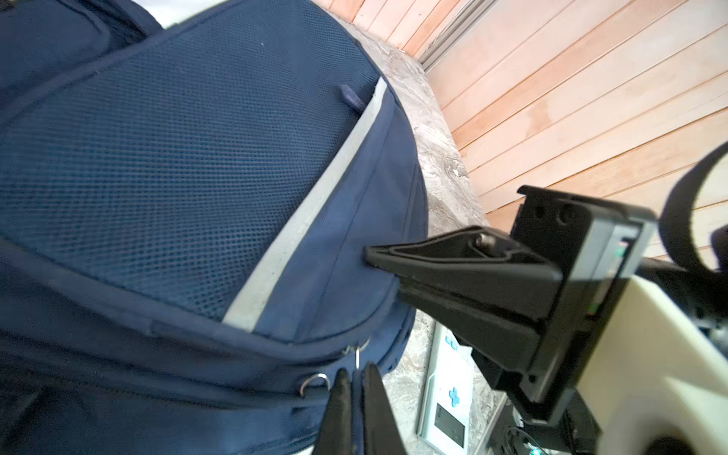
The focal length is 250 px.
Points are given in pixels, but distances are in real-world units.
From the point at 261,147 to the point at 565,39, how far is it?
0.76 m

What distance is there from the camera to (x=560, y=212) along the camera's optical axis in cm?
10.7

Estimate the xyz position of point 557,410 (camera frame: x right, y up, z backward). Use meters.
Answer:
(0.092, -0.076, -0.116)

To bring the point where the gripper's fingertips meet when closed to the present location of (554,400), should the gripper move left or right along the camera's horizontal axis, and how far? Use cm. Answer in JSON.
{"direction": "right", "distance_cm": 9.1}

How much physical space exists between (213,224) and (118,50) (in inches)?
3.13

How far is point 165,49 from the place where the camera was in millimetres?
112

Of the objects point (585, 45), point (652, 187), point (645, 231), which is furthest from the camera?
point (585, 45)

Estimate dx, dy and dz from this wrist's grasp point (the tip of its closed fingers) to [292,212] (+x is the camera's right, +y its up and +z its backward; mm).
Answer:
(-28, 60, -19)

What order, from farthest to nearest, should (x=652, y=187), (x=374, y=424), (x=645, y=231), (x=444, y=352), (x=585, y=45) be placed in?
(x=585, y=45) > (x=652, y=187) > (x=444, y=352) > (x=645, y=231) > (x=374, y=424)

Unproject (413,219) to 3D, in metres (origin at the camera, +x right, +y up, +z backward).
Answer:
(0.041, 0.009, -0.183)

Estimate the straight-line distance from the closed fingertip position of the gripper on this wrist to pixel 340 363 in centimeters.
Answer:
0.9

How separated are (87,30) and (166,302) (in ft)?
0.38

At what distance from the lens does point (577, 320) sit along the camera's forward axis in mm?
103

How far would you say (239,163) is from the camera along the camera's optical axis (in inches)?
4.31

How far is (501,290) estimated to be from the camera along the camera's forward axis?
106 millimetres

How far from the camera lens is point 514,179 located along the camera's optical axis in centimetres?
66.5

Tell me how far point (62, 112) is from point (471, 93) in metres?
0.81

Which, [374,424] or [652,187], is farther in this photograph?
[652,187]

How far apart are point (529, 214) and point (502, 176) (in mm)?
640

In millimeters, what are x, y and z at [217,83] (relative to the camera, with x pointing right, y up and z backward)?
(-66, 66, -121)

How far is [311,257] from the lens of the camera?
0.354 ft

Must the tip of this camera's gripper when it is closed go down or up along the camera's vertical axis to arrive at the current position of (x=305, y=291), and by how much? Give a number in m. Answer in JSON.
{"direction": "up", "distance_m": 0.030}

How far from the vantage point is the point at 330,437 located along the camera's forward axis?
2.44 inches

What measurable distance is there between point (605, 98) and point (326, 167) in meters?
0.70

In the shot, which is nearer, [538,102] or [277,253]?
[277,253]

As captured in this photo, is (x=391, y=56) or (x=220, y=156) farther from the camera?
(x=391, y=56)

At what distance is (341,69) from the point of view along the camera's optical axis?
7.69 inches
